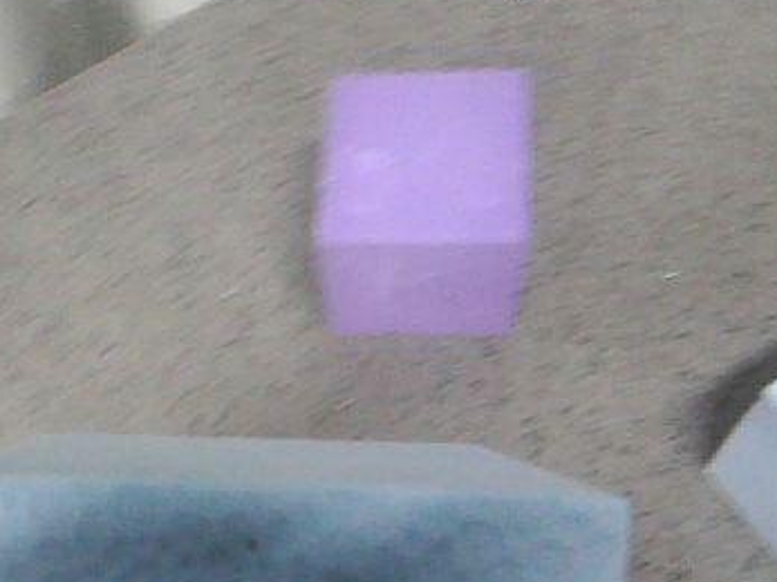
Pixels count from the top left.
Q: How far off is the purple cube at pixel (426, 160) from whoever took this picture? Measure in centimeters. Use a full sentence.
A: Measured from the camera, the purple cube at pixel (426, 160) is 32.2 centimeters away.
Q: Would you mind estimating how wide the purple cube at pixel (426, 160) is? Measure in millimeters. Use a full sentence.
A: Side to side, the width of the purple cube at pixel (426, 160) is about 60 millimeters.
